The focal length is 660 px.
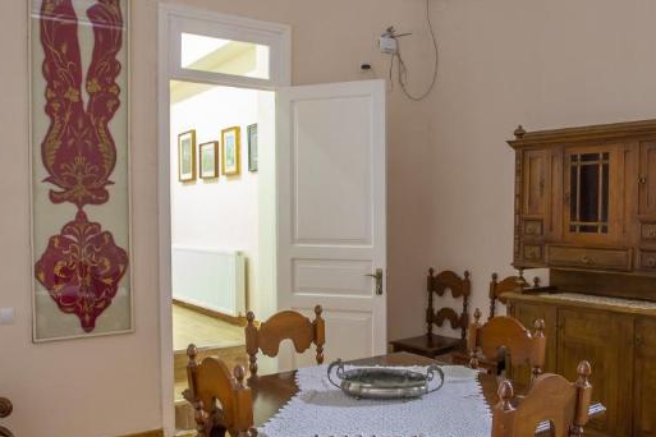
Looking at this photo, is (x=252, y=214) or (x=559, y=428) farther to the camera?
(x=252, y=214)

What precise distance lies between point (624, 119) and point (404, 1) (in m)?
2.14

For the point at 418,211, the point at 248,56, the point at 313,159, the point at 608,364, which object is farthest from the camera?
the point at 248,56

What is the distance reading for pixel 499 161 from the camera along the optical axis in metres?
4.92

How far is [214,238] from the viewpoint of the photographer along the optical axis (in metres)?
8.53

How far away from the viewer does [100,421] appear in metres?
4.04

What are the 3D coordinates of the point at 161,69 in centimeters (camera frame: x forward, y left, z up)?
(420, 102, 92)

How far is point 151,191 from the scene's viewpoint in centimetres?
419

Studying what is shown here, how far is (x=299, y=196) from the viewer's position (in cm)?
467

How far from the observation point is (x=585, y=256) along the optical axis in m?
3.80

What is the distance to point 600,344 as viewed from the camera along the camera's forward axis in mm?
3693

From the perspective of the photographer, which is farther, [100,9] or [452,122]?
[452,122]

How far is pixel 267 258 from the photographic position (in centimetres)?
655

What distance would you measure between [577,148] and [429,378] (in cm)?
200

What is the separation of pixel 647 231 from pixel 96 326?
10.5ft

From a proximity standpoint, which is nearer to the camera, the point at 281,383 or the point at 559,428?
the point at 559,428

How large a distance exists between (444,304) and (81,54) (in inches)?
127

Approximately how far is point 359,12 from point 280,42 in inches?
31.0

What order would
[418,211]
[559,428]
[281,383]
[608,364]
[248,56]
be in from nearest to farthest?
[559,428] < [281,383] < [608,364] < [418,211] < [248,56]

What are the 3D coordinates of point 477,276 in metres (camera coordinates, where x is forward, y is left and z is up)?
(5.08, -1.16, -0.45)

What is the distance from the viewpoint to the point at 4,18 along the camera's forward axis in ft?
12.3

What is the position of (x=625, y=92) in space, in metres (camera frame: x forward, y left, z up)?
(4.05, -1.86, 0.78)

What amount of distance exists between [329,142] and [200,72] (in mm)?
963
